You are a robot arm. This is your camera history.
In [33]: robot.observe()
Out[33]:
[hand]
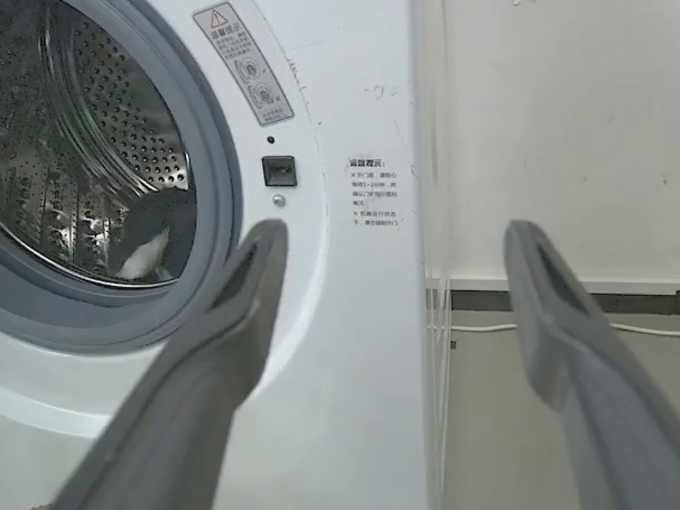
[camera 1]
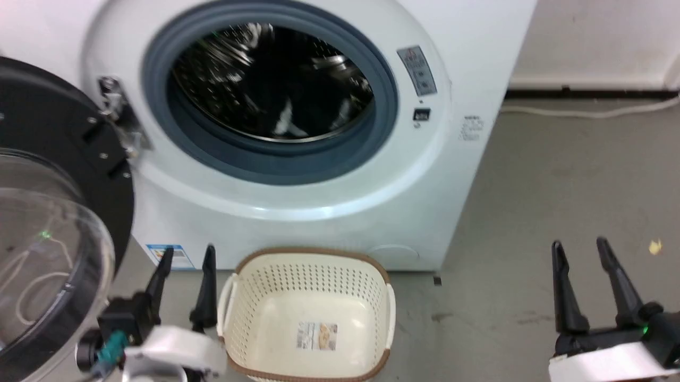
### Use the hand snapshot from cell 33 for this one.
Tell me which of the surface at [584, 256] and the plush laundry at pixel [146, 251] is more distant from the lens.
The surface at [584, 256] is deeper.

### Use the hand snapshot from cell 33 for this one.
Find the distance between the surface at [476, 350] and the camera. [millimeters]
I'd estimate 931 mm.

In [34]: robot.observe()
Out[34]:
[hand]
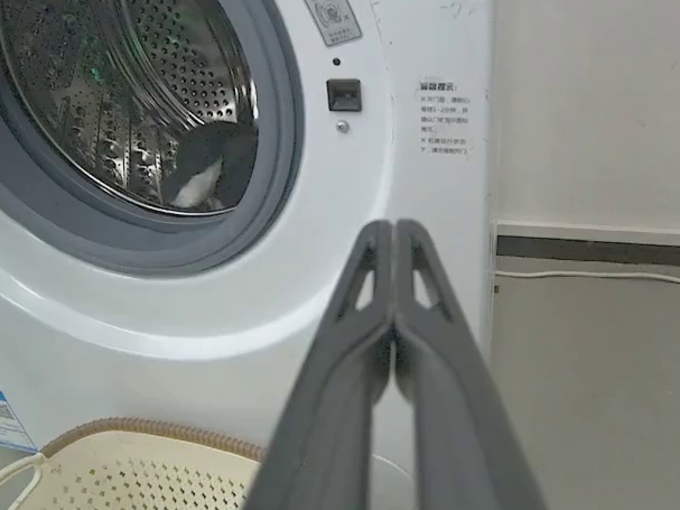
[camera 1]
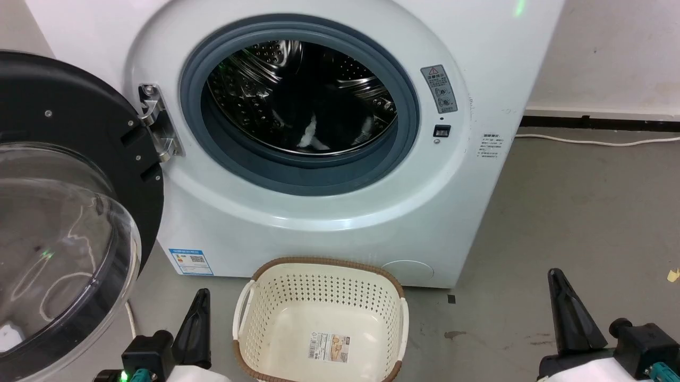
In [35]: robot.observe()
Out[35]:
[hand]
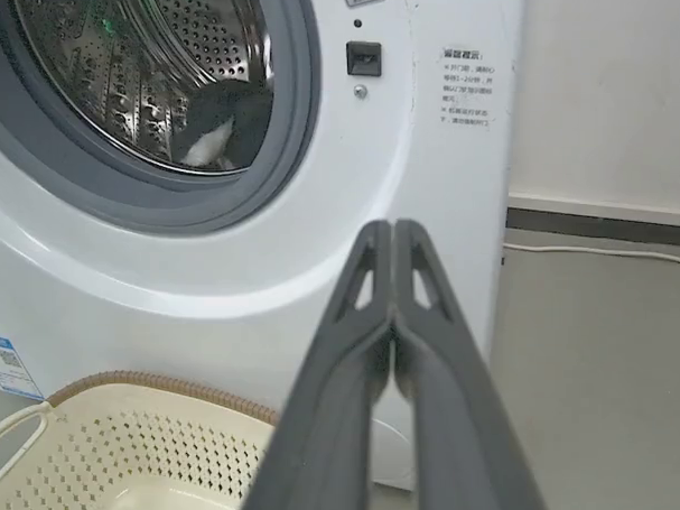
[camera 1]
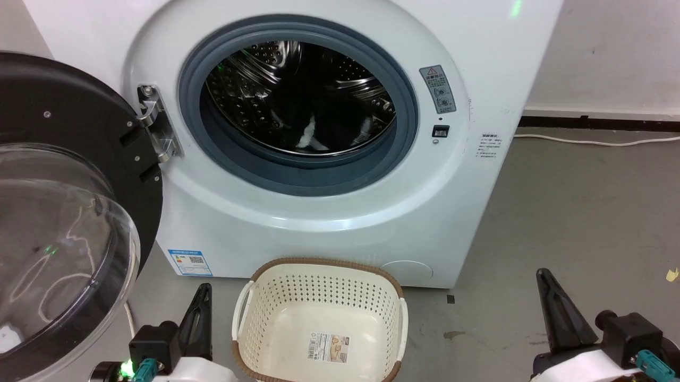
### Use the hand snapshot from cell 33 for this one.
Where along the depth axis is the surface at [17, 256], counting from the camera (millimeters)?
Estimated at 579 mm.

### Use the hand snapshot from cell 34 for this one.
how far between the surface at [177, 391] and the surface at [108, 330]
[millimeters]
Best guess: 92 mm.

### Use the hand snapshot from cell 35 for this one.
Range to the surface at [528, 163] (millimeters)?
Its depth is about 925 mm.

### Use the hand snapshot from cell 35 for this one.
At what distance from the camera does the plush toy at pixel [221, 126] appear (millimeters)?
Maybe 604 mm.

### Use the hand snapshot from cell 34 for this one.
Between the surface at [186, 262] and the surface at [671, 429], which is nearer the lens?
The nearer one is the surface at [186, 262].

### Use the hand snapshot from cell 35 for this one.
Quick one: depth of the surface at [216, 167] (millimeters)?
I'd say 566 mm.

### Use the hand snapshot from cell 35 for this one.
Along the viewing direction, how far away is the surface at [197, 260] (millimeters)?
Depth: 512 mm.

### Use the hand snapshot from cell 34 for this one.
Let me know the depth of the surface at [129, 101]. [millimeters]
669 mm from the camera.

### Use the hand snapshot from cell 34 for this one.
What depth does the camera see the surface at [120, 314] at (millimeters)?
Somewhere near 552 mm.

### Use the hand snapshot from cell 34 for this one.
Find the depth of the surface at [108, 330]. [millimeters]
Its depth is about 560 mm.

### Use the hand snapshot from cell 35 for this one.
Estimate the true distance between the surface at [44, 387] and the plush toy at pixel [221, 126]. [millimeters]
Estimated: 387 mm.

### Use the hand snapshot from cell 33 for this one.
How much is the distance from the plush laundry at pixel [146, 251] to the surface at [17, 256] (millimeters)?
Close to 121 mm.

